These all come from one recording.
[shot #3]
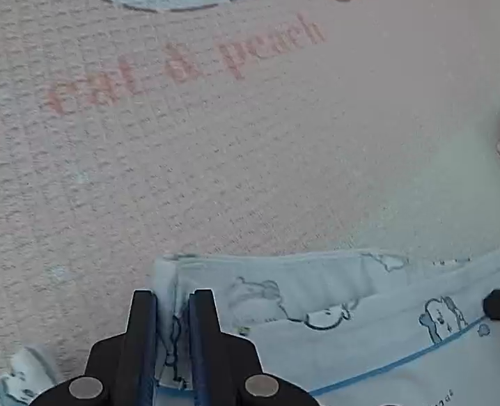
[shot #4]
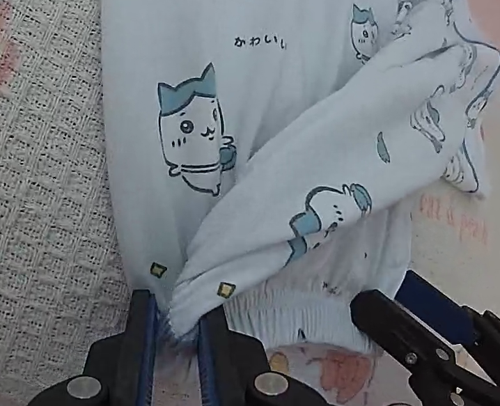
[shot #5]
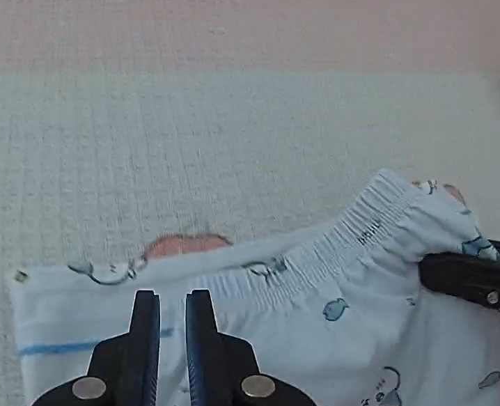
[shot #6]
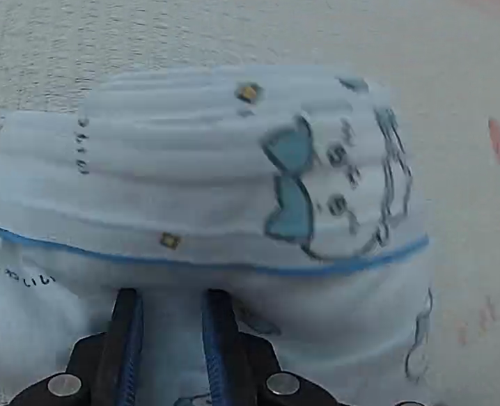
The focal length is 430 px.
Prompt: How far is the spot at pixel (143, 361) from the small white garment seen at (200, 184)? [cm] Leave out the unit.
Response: 4.9

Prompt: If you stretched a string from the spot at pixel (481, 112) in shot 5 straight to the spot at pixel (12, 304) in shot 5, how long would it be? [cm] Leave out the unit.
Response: 40.3

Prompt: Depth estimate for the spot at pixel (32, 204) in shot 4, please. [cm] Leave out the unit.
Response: 9.8

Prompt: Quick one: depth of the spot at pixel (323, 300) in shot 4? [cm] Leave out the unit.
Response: 18.0

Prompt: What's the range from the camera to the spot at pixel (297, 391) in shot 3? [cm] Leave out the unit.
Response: 7.9

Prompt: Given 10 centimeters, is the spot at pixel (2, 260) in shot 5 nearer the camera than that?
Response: no

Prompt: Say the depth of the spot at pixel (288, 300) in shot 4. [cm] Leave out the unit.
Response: 16.5

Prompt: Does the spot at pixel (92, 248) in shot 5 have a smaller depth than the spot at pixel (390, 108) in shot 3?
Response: yes

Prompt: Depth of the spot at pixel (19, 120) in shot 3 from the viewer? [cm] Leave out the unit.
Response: 17.0

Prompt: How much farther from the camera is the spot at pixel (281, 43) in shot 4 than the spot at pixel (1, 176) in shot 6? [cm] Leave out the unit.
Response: 4.5

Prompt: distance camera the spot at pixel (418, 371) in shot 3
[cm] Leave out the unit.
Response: 18.0

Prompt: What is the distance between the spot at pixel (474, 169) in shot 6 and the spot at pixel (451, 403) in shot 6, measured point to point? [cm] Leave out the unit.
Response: 12.1

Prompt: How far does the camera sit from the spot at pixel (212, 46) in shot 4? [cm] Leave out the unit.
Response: 12.6

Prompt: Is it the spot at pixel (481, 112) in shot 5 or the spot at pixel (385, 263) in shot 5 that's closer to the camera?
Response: spot at pixel (385, 263) in shot 5

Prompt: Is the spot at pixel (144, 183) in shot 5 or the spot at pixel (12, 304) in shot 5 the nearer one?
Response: spot at pixel (12, 304) in shot 5

